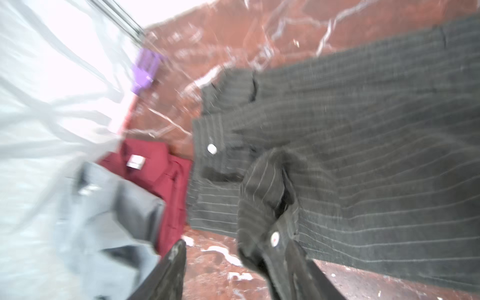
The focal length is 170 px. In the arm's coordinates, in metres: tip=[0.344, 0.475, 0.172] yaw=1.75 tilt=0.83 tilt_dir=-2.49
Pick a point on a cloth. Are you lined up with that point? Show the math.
Cloth: pixel (162, 174)
Where the gripper would land if lowered straight down: (279, 220)
Offset right in the picture ≈ -0.198 m
Offset up in the picture ≈ 0.063 m
Picture right, in the arm's axes = (cos(yaw), sin(yaw)) = (cos(1.75), sin(1.75)) = (-0.178, 0.984)
Picture up, in the arm's axes = (-sin(yaw), cos(yaw)) = (-0.984, -0.178)
Move = offset right × picture right + offset up × picture up = -0.198 × (-0.178, 0.984) + 0.063 × (-0.984, -0.178) = (-0.027, -0.206) m
New position = tip + move = (0.344, 0.475) + (-0.027, -0.206) = (0.317, 0.269) m
Distance to move = √((-0.027)² + (-0.206)²) = 0.208 m
Lined up (within 0.02 m)? 0.208 ≥ 0.02, so no
